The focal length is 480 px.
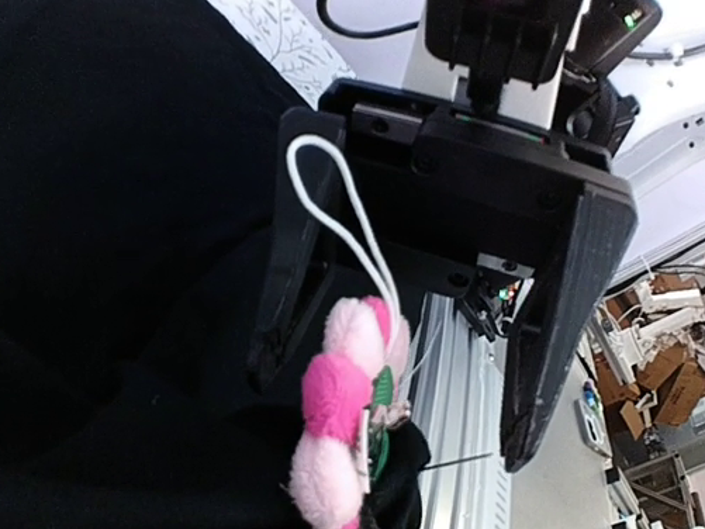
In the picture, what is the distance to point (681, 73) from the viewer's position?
249 mm

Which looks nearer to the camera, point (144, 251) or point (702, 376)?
point (144, 251)

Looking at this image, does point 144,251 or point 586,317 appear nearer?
point 586,317

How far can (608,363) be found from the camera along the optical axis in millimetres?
1233

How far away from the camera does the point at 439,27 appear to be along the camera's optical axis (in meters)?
0.107

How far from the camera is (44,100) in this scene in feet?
0.652

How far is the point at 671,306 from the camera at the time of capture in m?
1.134

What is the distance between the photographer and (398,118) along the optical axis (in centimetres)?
14.6

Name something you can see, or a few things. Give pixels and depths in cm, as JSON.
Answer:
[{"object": "brooch", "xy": [339, 407], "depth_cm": 8.1}]

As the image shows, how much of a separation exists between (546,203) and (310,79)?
402mm

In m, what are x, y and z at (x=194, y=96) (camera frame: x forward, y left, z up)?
(0.301, 0.106, 0.115)

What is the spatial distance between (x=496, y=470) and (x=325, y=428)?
14.22 inches

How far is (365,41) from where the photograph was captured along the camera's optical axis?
61.0 cm

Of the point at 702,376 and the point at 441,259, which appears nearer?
the point at 441,259

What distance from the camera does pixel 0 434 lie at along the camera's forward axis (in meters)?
0.119

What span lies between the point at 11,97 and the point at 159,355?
147 millimetres

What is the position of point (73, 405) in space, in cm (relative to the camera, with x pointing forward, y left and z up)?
(14.7, 10.0, -5.0)

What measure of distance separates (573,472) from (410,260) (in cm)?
54.2
